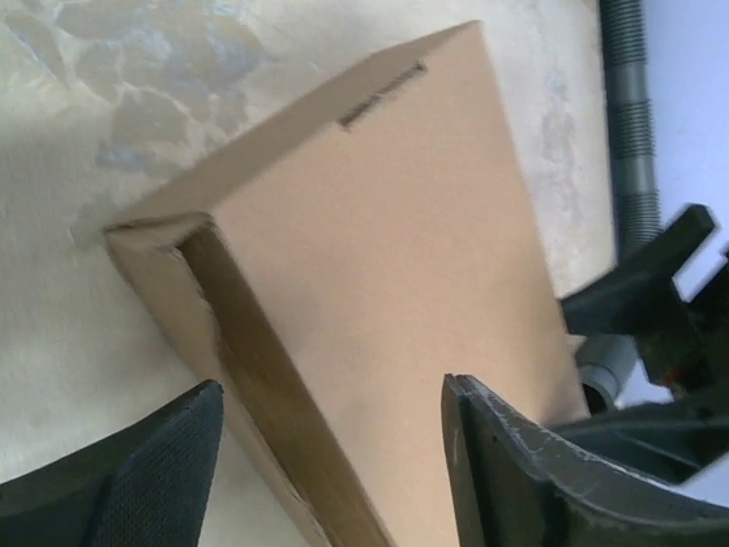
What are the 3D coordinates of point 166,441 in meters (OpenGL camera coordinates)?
(-0.037, -0.032, -0.105)

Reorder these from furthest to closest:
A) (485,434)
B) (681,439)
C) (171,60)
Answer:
(681,439) → (171,60) → (485,434)

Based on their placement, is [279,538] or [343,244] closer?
[343,244]

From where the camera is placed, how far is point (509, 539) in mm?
101

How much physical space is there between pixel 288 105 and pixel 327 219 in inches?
3.70

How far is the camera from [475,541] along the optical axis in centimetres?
12.6

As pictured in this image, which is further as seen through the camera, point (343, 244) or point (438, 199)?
point (438, 199)

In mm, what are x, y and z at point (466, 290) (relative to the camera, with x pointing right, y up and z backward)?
(45, -8, -248)

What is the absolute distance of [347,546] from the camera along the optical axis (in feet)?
0.75

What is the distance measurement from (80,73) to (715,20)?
0.64m

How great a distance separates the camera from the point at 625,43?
1.953 feet

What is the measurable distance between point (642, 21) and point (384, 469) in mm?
607

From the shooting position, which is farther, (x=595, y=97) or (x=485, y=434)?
(x=595, y=97)

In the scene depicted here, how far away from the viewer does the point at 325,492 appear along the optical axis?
20.9 centimetres

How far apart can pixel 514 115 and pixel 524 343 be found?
0.21 meters

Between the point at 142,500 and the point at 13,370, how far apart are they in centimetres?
9.5

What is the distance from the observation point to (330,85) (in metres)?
0.26

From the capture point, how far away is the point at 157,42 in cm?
20.2

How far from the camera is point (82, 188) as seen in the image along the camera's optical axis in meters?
0.18

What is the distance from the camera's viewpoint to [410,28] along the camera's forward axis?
326 mm

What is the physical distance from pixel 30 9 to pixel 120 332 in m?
0.10

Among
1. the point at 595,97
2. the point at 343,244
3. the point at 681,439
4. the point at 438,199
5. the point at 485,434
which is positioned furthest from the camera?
the point at 595,97

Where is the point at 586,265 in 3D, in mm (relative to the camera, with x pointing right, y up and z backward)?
(218, 7, -551)
